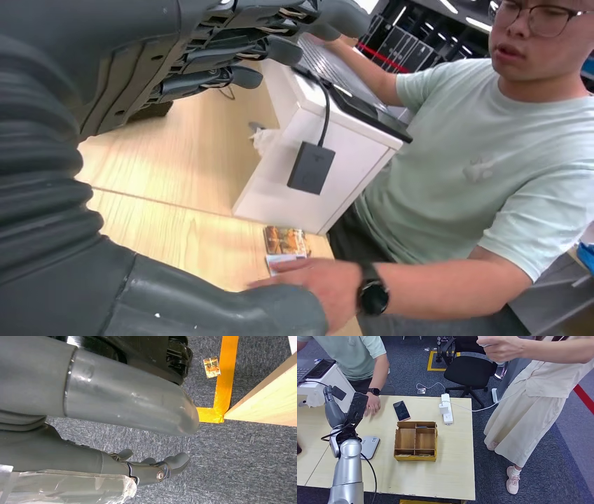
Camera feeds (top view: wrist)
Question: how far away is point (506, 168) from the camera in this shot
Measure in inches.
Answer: ~21 inches

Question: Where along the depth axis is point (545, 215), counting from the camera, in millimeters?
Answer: ~464 millimeters

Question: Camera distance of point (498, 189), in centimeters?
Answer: ~54 centimeters

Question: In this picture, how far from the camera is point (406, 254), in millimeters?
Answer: ~688 millimeters

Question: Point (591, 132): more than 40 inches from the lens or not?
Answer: no

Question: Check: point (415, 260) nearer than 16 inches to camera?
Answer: no

